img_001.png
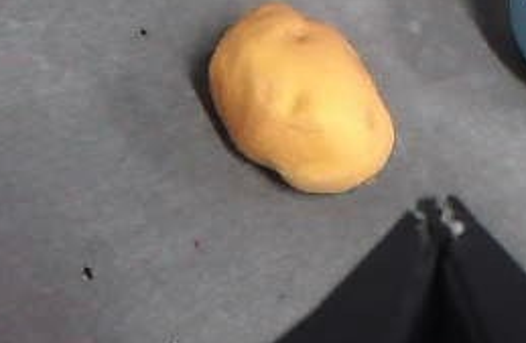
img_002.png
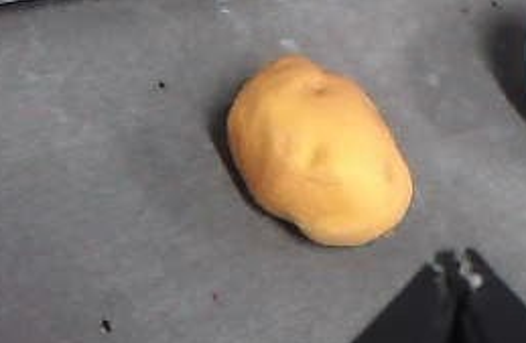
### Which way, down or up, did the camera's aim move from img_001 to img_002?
Up.

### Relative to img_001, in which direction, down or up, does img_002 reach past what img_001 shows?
Up.

